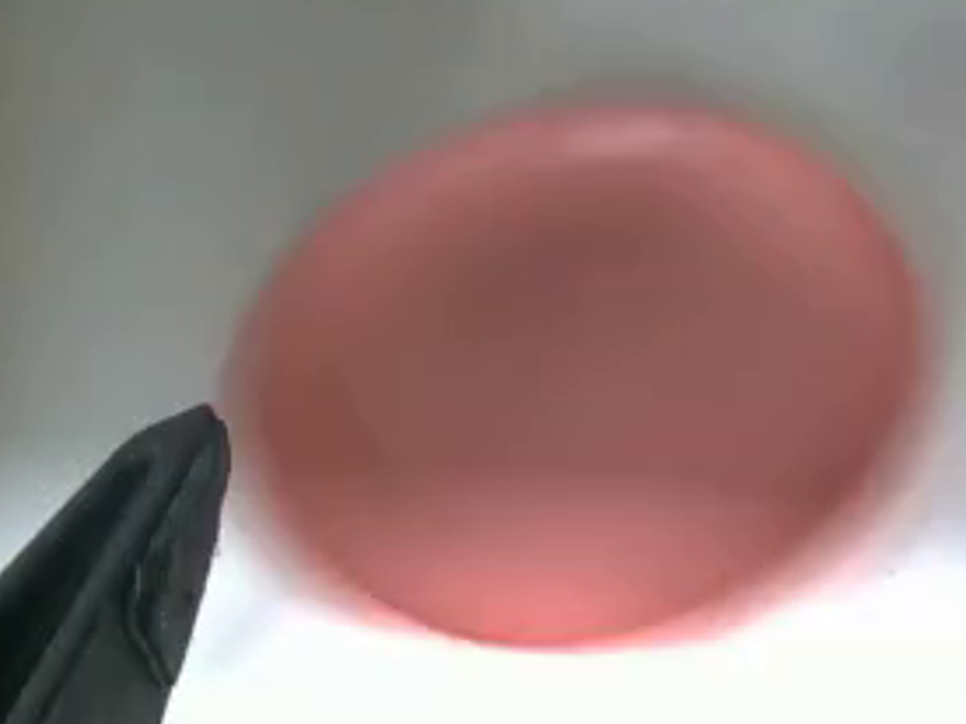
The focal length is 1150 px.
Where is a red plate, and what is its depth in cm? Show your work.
Location: (579, 368)
Edge pixels: (229, 379), (925, 379)
Apparent size = 925 - 229 = 696 px
Physical size ≈ 17.7 cm
Distance = focal length * physical size / apparent size = 1150 * 17.7 / 696 = 29.2 cm
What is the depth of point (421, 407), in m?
0.29
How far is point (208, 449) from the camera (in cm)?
11.7
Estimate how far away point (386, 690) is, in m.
0.26
